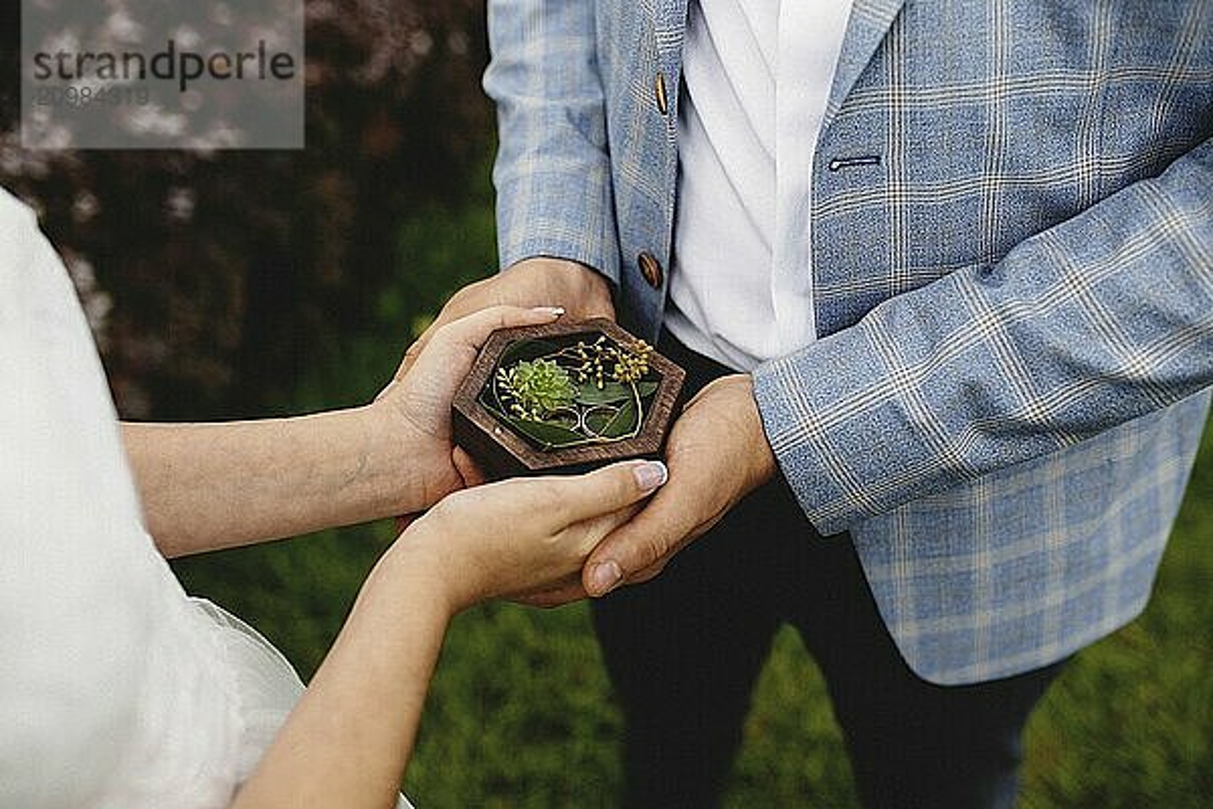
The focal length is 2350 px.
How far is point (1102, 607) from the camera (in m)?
1.310
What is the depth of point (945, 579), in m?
1.256
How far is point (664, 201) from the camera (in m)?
1.222
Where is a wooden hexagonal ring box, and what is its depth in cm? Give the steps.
Position in the image: (565, 399)
Endpoints: (453, 413), (682, 385)
Span in the image = √((682 - 453)² + (413 - 385)²) = 231 px
Actual span ≈ 11.5 cm
Distance from the camera = focal length × actual span / span in the image = 2350 × 11.5 / 231 = 117.0 cm
